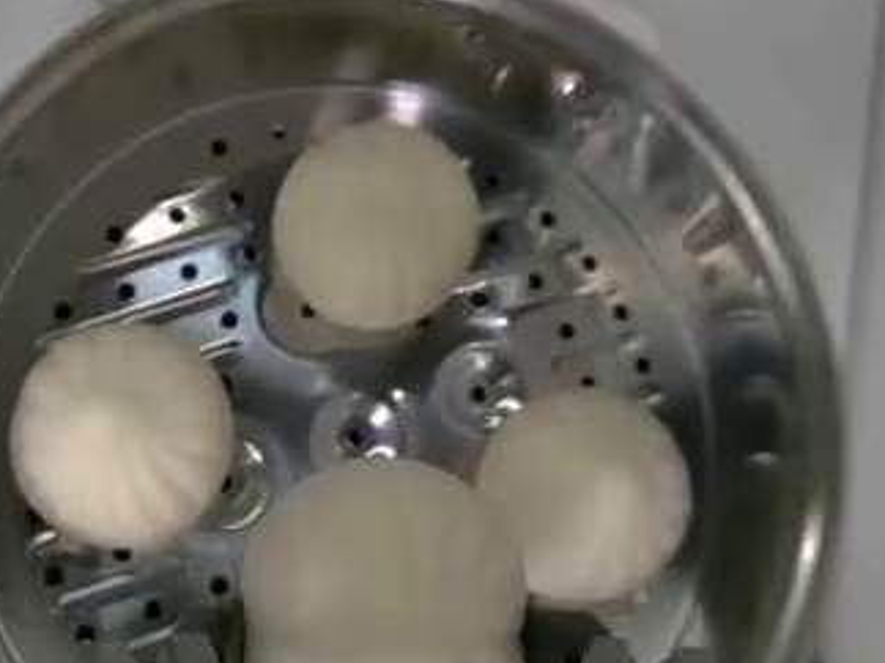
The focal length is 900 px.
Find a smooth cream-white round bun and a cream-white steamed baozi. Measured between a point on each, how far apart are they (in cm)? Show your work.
Smooth cream-white round bun: pixel (121, 428), depth ≈ 28.7 cm
Cream-white steamed baozi: pixel (584, 478), depth ≈ 29.3 cm
Offset in the image plane ≈ 15.1 cm
Depth offset = 29.3 − 28.7 = 0.6 cm
Total distance = √(offset in the image plane² + depth offset²) = √(15.1² + 0.6²) = 15.1 cm
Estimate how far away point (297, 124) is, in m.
0.360
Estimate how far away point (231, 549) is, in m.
0.326
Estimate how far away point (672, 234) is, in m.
0.328
